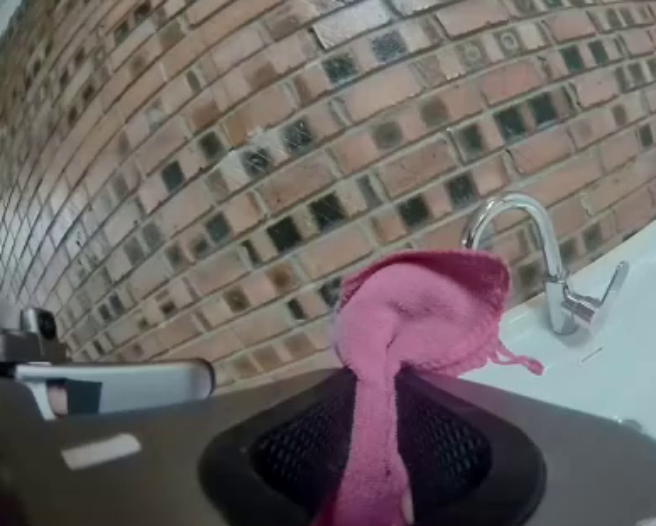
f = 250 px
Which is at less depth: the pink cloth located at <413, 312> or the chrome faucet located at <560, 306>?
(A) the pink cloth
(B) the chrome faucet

A

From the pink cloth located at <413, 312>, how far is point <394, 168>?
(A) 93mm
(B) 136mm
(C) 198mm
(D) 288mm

D

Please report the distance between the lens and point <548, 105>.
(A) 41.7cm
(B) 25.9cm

B

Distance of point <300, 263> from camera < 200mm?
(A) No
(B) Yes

A

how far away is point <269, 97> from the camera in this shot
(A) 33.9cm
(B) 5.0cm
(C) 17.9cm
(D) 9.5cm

A

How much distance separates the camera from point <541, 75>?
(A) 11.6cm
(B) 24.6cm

B

